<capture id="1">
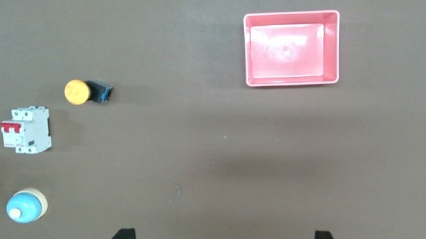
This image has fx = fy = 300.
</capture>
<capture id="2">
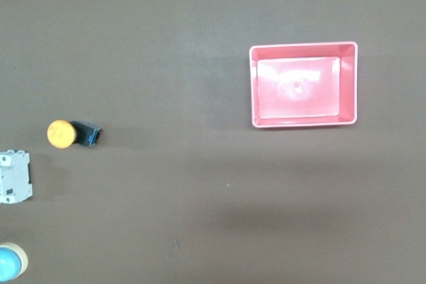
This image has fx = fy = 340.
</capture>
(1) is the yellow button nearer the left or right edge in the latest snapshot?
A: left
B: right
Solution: A
